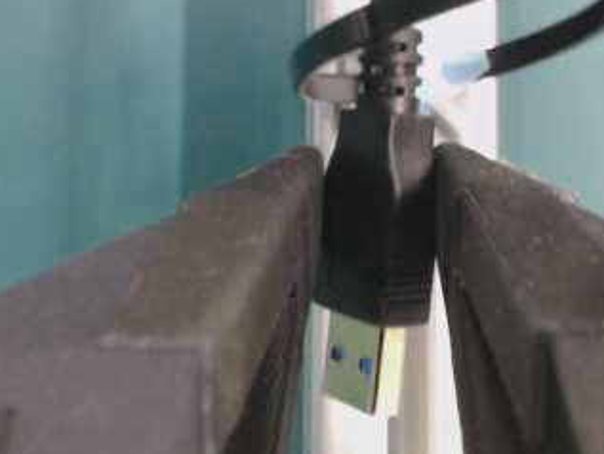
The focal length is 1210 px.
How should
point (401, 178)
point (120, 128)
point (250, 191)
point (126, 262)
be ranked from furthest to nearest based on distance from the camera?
point (120, 128) > point (401, 178) > point (250, 191) > point (126, 262)

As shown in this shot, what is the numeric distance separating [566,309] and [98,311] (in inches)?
1.29

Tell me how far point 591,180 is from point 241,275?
137 millimetres

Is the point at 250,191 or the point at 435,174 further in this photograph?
the point at 435,174

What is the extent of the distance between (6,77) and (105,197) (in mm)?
27

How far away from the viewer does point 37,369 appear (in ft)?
0.255

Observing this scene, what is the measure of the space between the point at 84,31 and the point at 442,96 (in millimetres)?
68

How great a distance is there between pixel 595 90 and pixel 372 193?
0.081m

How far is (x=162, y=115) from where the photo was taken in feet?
0.699

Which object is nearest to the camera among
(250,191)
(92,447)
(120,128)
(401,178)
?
(92,447)

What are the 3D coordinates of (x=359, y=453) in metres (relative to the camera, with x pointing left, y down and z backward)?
(-0.009, 0.035, -0.192)

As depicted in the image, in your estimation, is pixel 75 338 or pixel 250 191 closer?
pixel 75 338

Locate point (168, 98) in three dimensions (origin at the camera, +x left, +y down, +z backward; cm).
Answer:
(2.3, -2.3, -21.3)

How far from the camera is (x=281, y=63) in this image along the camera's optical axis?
21.5cm

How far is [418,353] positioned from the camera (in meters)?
0.190

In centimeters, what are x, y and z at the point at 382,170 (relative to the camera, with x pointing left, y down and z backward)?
(-1.0, -0.7, -15.4)

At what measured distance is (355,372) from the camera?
16.0cm

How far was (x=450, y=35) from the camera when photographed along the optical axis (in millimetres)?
181

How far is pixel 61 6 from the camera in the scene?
0.696 feet

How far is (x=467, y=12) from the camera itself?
18.3 centimetres

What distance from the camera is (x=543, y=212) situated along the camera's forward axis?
11.2cm

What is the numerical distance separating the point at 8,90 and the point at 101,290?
0.128 metres

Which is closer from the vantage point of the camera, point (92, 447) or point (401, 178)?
point (92, 447)
